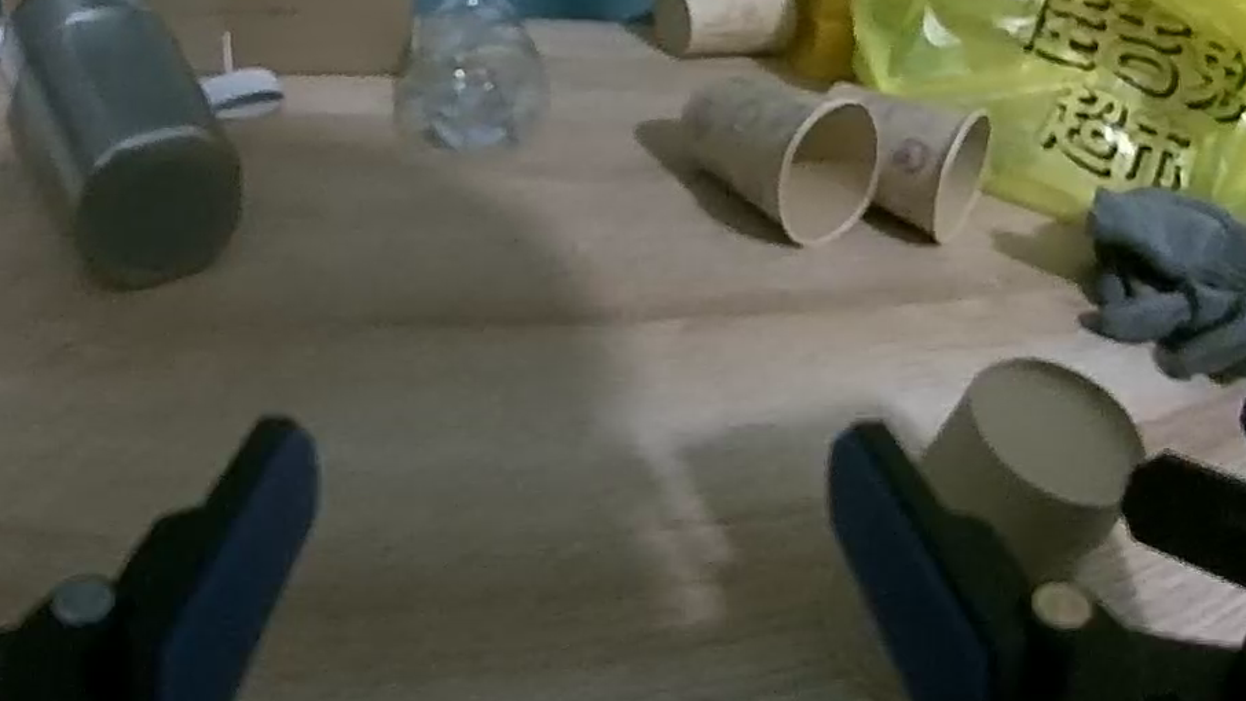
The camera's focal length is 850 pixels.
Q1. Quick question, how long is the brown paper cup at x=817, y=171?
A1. 0.10 metres

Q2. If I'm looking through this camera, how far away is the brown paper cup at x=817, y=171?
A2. 0.42 metres

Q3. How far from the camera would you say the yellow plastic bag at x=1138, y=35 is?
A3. 0.42 metres

